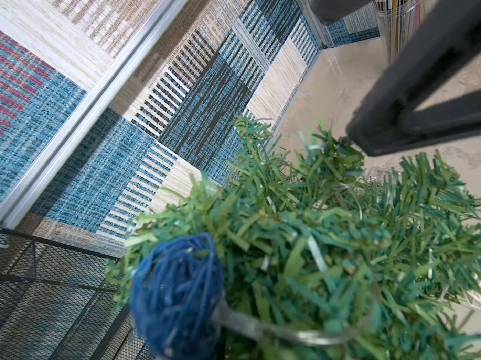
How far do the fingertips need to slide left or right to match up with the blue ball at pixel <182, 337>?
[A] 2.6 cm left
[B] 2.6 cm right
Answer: A
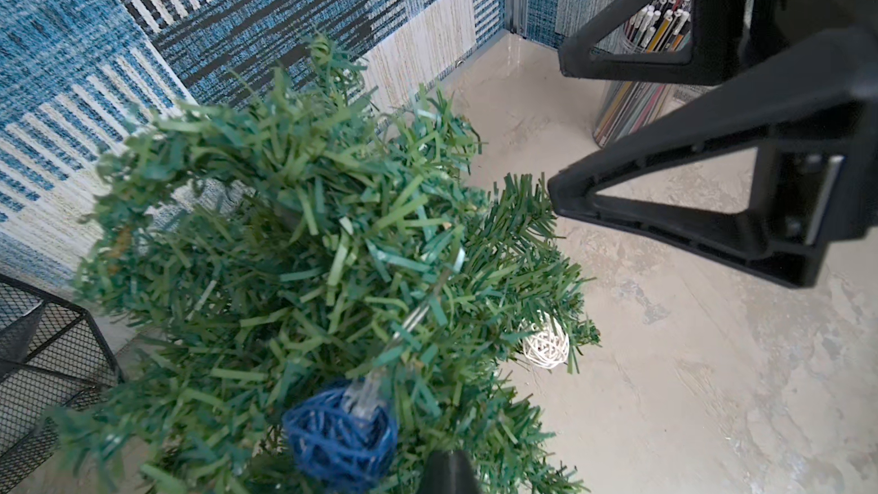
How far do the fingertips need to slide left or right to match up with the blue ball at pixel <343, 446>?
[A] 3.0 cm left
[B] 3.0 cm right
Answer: A
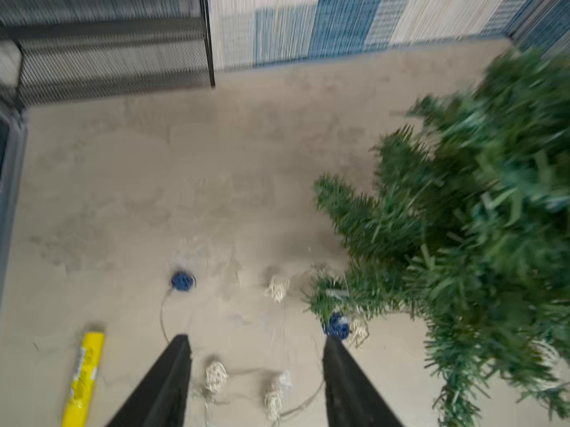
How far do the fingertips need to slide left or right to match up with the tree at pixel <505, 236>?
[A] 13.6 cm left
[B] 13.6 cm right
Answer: B
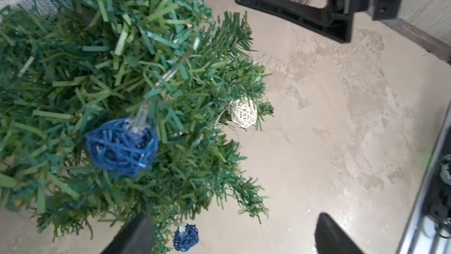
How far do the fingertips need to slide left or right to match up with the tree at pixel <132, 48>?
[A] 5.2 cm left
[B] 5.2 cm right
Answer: A
